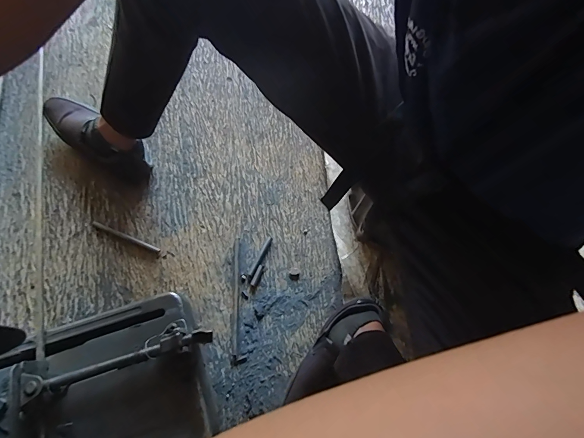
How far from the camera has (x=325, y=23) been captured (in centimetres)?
40.2

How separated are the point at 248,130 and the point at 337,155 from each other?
0.409 metres

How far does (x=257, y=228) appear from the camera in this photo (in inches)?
28.35

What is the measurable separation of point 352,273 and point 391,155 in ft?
1.096

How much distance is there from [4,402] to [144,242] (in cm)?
32.5

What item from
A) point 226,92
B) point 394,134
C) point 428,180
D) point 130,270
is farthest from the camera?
point 226,92

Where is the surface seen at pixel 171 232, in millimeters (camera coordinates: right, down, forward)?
(-251, 28, 697)

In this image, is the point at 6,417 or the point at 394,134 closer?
the point at 394,134

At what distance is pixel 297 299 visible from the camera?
67.7cm

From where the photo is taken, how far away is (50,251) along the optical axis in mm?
660

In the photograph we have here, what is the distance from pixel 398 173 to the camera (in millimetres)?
413

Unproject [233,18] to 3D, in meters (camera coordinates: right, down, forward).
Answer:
(-0.068, -0.232, 0.392)

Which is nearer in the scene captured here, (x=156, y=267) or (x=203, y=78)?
(x=156, y=267)

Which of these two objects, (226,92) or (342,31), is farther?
(226,92)

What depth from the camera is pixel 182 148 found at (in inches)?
29.97

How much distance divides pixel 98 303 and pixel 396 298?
58.6 centimetres

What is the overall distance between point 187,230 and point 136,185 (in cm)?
16.1

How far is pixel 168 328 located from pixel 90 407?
159mm

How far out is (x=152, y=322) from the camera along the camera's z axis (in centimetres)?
57.0

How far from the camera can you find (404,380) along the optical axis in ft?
0.260

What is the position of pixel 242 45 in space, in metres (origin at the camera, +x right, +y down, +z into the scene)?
(-0.060, -0.208, 0.405)

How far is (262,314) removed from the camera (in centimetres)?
65.8

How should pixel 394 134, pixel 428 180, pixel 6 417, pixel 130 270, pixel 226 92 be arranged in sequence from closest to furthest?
pixel 428 180
pixel 394 134
pixel 6 417
pixel 130 270
pixel 226 92
